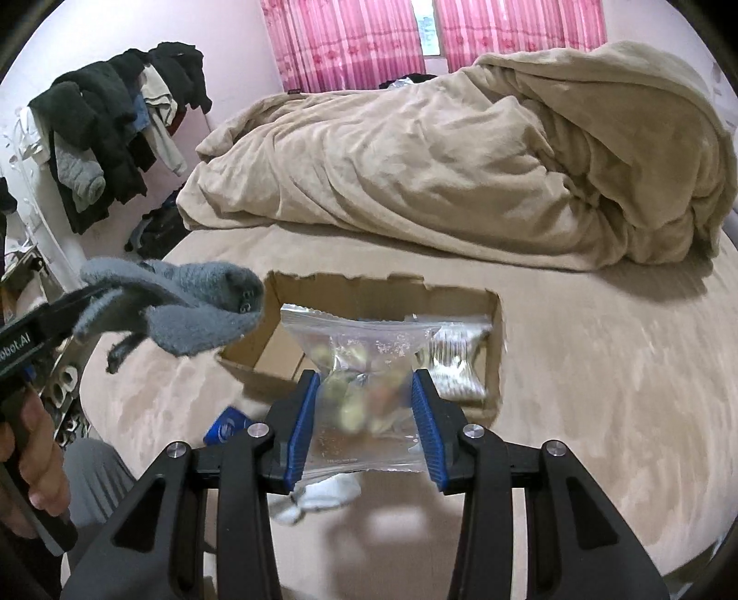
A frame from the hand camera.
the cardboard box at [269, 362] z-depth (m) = 0.304
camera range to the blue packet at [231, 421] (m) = 0.243
